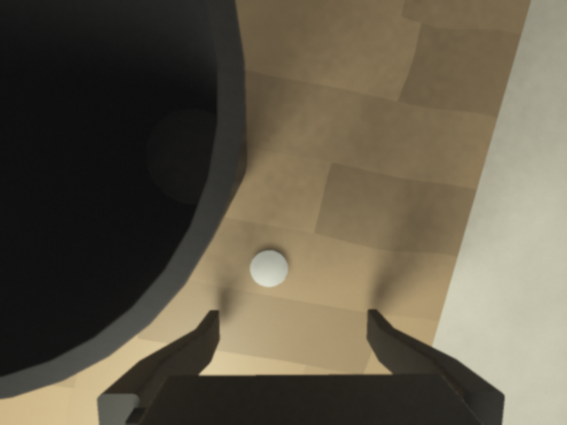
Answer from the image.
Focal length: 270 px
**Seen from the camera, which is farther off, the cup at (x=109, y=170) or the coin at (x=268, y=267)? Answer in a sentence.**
Between the cup at (x=109, y=170) and the coin at (x=268, y=267), the more distant from the lens is the coin.

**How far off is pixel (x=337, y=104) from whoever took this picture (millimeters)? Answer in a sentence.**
The depth of pixel (x=337, y=104) is 141 mm.

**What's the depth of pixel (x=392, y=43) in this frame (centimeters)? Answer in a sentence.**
In this image, the depth of pixel (x=392, y=43) is roughly 13.8 cm.

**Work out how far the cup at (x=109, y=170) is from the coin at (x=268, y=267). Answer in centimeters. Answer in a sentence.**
The segment joining the cup at (x=109, y=170) and the coin at (x=268, y=267) has a length of 8.8 cm.

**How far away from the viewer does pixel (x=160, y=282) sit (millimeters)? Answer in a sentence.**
Seen from the camera, pixel (x=160, y=282) lies at a depth of 33 mm.

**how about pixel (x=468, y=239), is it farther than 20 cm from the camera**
No

